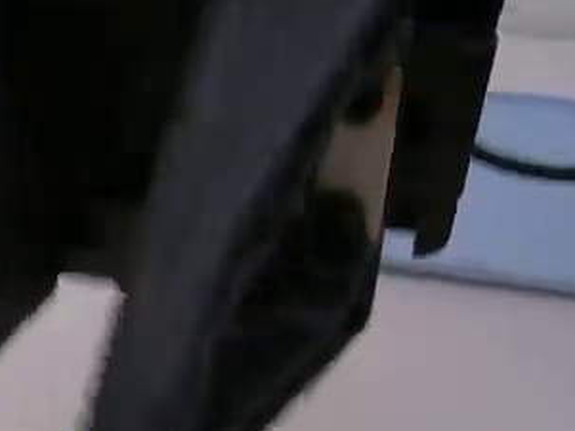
Estimate depth: the spot at (239, 229). Measure in centimeters. No need to be exact.
Answer:
Around 7 cm.
Depth check: which is nearer the camera, the spot at (69, 422) or the spot at (308, 370)?
Answer:
The spot at (308, 370).
distance camera the spot at (222, 172)
Measure in centimeters. No need to be exact.
Answer:
Around 7 cm.
From where this photo was taken, how far away is the spot at (346, 323) (centimeters)? No need to be exact.
Answer:
Around 11 cm.
Tell me the distance from the viewpoint to the spot at (121, 54). Measure in centimeters. No need to be exact.
Answer:
Around 11 cm.
